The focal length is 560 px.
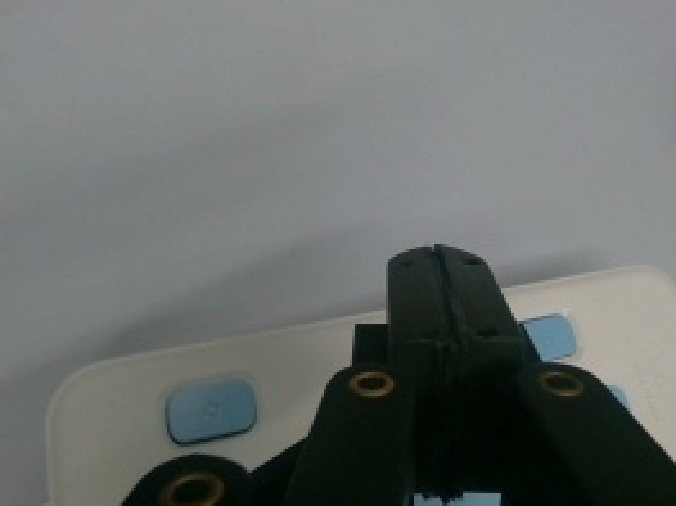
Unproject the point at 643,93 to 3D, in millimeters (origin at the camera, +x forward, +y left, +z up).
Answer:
(225, -129, 67)

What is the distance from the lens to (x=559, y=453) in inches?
2.31

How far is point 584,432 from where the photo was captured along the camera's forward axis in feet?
0.200

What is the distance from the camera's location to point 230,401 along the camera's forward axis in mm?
123

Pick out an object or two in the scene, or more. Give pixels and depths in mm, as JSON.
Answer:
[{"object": "strip", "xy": [631, 335], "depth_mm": 146}, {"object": "blue button", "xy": [212, 409], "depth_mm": 121}]

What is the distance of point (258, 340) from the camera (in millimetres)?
130

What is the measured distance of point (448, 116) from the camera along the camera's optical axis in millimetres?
202

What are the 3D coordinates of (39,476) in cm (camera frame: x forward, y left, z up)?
(14.0, 7.2, -5.5)

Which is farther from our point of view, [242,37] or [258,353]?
[242,37]

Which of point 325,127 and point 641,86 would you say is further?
point 641,86

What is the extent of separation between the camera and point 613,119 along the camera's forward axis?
0.711 ft

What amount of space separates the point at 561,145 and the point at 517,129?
0.060ft

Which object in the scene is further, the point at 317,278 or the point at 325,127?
the point at 325,127

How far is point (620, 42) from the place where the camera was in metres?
0.234

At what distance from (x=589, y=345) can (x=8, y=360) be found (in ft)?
0.495

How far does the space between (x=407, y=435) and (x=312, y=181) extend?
129 mm

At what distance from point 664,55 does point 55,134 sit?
0.243m

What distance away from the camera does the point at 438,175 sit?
19.2 cm
